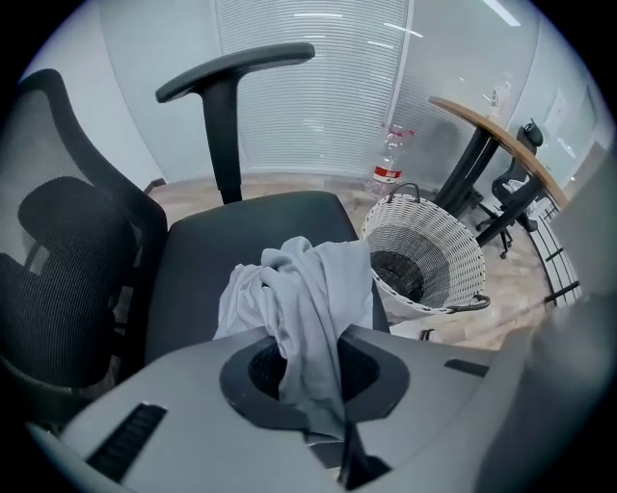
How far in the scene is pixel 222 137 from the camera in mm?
202

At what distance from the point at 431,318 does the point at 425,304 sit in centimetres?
27.6

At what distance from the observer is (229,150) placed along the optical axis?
0.750 ft

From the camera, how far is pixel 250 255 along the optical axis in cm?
24.6

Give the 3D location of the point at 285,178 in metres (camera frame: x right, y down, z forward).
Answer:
(-0.197, -0.588, 1.144)

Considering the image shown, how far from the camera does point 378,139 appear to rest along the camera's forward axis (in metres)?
0.864

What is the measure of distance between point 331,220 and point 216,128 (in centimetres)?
27.5

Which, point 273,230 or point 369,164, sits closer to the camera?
point 273,230

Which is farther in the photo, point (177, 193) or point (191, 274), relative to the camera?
point (177, 193)

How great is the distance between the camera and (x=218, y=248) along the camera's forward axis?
255 millimetres

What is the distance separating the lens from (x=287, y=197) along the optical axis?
308 millimetres

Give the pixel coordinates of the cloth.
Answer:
[308, 290]

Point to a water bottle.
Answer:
(388, 168)

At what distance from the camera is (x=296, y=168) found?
1.163m

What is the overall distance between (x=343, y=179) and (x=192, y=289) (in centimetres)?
124.8

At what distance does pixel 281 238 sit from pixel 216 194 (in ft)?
3.797

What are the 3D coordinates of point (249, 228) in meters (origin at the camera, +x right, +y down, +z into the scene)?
(-0.118, -0.039, 0.273)

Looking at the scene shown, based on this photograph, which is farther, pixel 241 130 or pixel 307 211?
pixel 241 130

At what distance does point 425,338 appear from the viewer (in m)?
0.506
